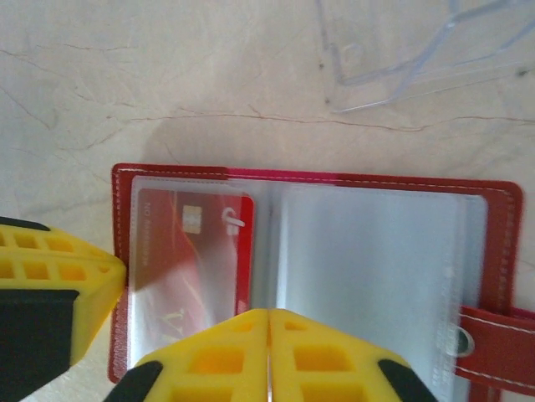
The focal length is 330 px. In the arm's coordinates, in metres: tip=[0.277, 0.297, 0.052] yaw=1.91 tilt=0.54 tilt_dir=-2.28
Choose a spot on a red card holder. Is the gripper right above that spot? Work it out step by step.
Red card holder: pixel (500, 363)
Where the gripper would land: (297, 290)
Gap right in the image ≈ 0.067 m
Gap up in the image ≈ -0.017 m
Image right, in the arm's axes = (cos(yaw), sin(yaw)) = (cos(1.91), sin(1.91)) = (-0.333, 0.943)
Image up, in the arm's axes = (-sin(yaw), cos(yaw)) = (-0.943, -0.333)
Move = gap right × image right + gap up × image up = 0.067 × (-0.333, 0.943) + (-0.017) × (-0.943, -0.333) = (-0.006, 0.069) m
New position = tip + move = (0.277, 0.297) + (-0.006, 0.069) = (0.271, 0.366) m
Length of the move = √((-0.006)² + 0.069²) = 0.069 m
Lined up (within 0.02 m)? 0.069 ≥ 0.02, so no
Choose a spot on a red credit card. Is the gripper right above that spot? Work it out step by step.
Red credit card: pixel (190, 238)
Where the gripper would land: (297, 290)
Gap right in the image ≈ -0.041 m
Gap up in the image ≈ 0.021 m
Image right, in the arm's axes = (cos(yaw), sin(yaw)) = (cos(1.91), sin(1.91)) = (-0.333, 0.943)
Image up, in the arm's axes = (-sin(yaw), cos(yaw)) = (-0.943, -0.333)
Move = gap right × image right + gap up × image up = -0.041 × (-0.333, 0.943) + 0.021 × (-0.943, -0.333) = (-0.006, -0.046) m
New position = tip + move = (0.277, 0.297) + (-0.006, -0.046) = (0.271, 0.251) m
Length of the move = √((-0.006)² + (-0.046)²) = 0.046 m
Lined up (within 0.02 m)? 0.046 ≥ 0.02, so no
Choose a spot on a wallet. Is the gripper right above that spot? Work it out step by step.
Wallet: pixel (393, 260)
Where the gripper would land: (297, 290)
Gap right in the image ≈ 0.036 m
Gap up in the image ≈ 0.014 m
Image right, in the arm's axes = (cos(yaw), sin(yaw)) = (cos(1.91), sin(1.91)) = (-0.333, 0.943)
Image up, in the arm's axes = (-sin(yaw), cos(yaw)) = (-0.943, -0.333)
Move = gap right × image right + gap up × image up = 0.036 × (-0.333, 0.943) + 0.014 × (-0.943, -0.333) = (-0.025, 0.029) m
New position = tip + move = (0.277, 0.297) + (-0.025, 0.029) = (0.252, 0.326) m
Length of the move = √((-0.025)² + 0.029²) = 0.038 m
Lined up (within 0.02 m)? 0.038 ≥ 0.02, so no
